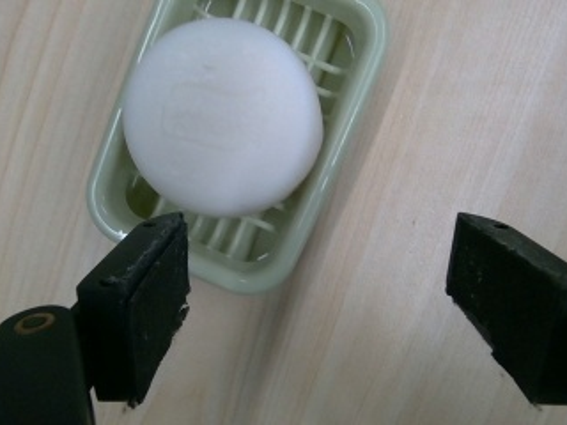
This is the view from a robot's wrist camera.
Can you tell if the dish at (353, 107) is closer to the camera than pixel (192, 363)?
Yes
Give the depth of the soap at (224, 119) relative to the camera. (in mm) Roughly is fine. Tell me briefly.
Close to 119 mm.
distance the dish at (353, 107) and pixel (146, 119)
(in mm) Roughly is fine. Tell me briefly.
Roughly 71 mm in a straight line.
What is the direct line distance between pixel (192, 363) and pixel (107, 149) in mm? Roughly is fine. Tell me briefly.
Roughly 105 mm.
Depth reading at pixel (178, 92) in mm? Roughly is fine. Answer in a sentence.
I'd estimate 119 mm.
